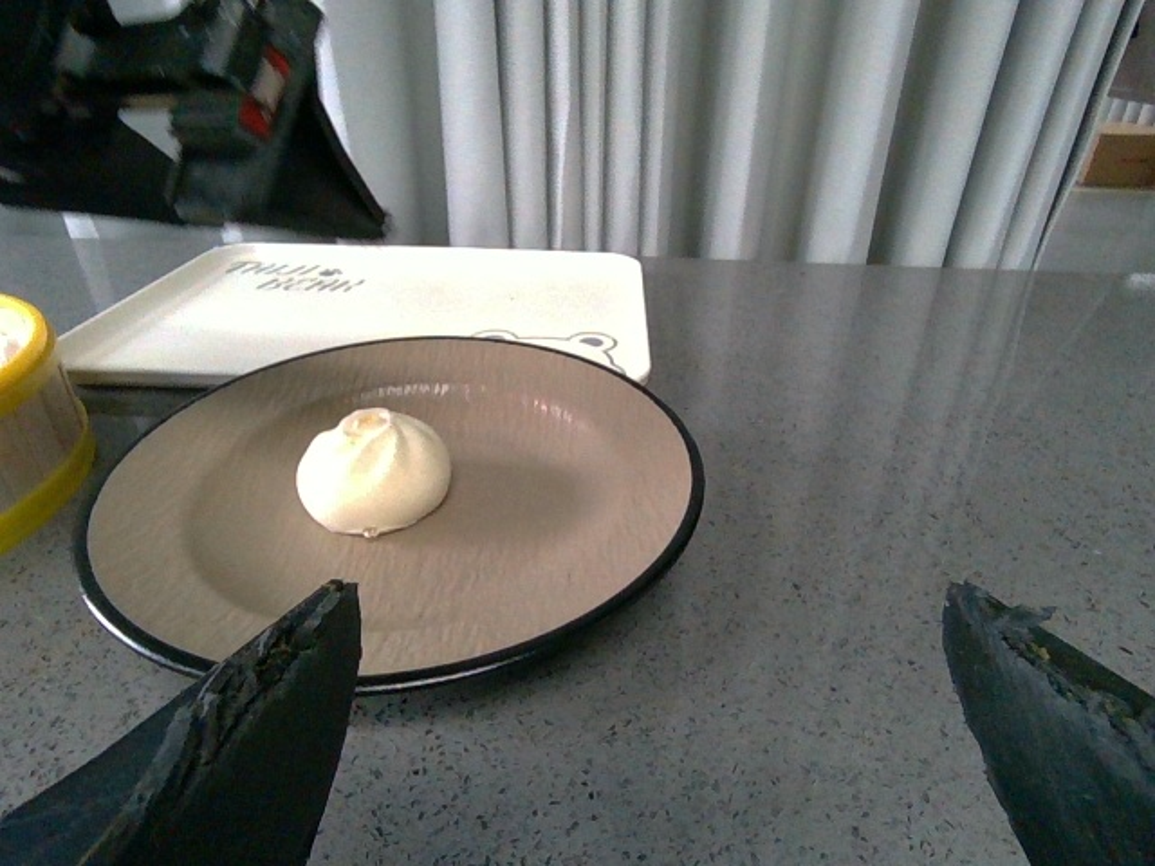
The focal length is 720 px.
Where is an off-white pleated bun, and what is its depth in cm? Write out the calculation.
Pixel: (370, 473)
Edges: (308, 515), (437, 434)
Apparent span = sqrt((437 - 308)^2 + (515 - 434)^2) = 152 px
Actual span ≈ 5.8 cm
Distance from the camera = focal length * actual span / apparent span = 720 * 5.8 / 152 = 27.5 cm
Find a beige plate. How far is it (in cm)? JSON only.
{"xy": [540, 488], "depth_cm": 30.5}
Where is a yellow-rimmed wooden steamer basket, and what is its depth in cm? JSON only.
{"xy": [27, 414], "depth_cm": 30.9}
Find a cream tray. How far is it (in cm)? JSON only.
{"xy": [363, 300], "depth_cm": 57.3}
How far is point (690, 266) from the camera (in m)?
0.68
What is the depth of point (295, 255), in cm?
67.2
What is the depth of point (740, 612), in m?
0.28
